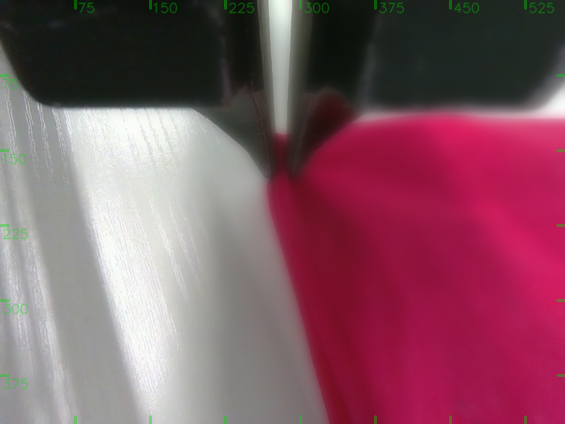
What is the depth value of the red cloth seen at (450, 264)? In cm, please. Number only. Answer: 13.6
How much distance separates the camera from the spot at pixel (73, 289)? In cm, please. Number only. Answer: 11.2
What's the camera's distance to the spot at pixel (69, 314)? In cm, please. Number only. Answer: 10.9
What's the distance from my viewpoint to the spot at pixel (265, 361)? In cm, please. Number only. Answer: 11.7
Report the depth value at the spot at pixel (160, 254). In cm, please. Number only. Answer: 12.5
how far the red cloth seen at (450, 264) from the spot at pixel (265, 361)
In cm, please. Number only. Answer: 8.0
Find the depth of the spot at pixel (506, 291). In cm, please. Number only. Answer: 13.5
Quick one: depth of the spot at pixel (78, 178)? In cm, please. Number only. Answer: 13.1
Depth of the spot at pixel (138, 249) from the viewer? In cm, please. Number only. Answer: 12.4
